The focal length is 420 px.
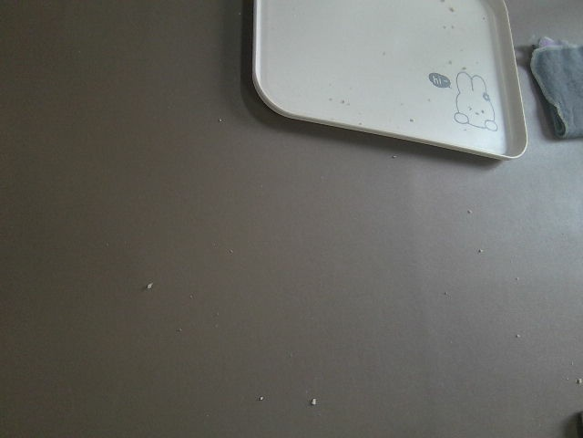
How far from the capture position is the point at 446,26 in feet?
1.50

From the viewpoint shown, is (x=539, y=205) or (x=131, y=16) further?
(x=539, y=205)

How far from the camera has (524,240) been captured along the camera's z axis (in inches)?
17.02

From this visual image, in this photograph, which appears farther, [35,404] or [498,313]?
[498,313]

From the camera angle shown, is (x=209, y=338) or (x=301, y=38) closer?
(x=209, y=338)

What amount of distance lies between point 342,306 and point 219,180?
5.38 inches

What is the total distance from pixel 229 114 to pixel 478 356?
0.982 ft

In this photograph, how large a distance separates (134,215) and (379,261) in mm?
197

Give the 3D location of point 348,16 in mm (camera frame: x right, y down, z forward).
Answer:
(54, -194, 403)

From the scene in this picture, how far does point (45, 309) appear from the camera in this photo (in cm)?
25.4

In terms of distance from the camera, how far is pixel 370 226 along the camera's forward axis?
0.36 m

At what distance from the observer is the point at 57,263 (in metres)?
0.26

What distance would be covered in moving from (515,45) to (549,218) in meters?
0.21

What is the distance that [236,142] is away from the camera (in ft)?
1.08

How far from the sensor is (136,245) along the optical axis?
28.3 cm

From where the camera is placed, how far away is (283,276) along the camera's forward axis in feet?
1.05

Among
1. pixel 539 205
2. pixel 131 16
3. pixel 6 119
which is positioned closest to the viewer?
pixel 6 119

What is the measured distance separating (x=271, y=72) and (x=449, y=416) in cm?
32.1

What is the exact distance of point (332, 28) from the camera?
1.283 feet

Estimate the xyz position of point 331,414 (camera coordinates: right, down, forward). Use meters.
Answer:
(0.029, 0.141, 0.310)

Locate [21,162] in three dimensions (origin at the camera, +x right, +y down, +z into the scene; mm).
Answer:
(-170, -37, 266)

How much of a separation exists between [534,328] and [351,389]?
0.21 metres

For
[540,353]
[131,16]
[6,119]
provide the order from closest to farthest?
[6,119]
[131,16]
[540,353]
